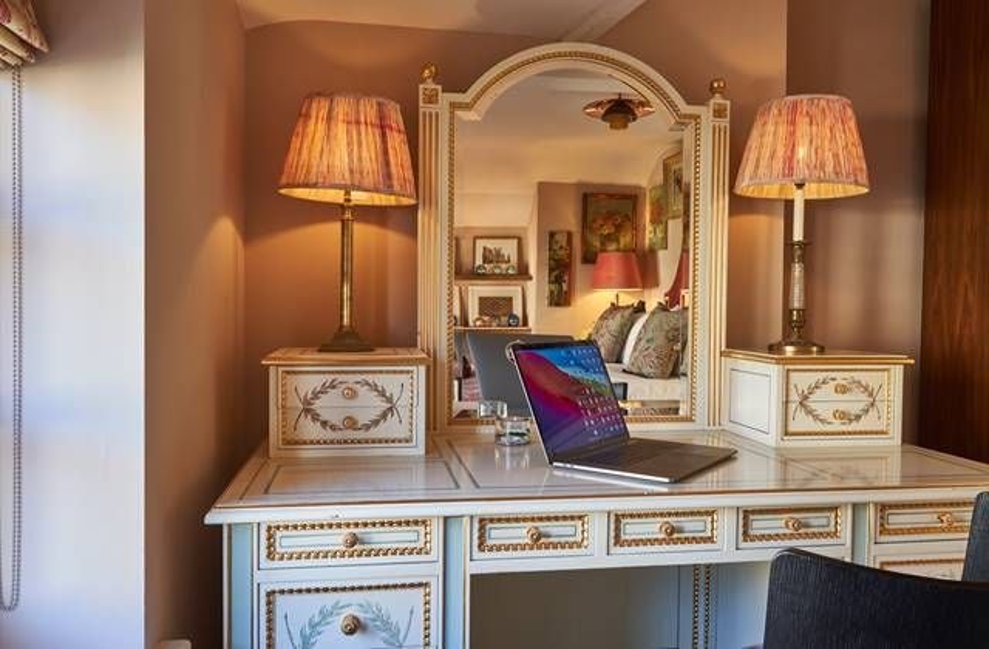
est. length of the laptop @ (595, 417): 39cm.
length of the table lamp @ (801, 172): 49cm.
the table lamp @ (801, 172) est. width: 24cm.
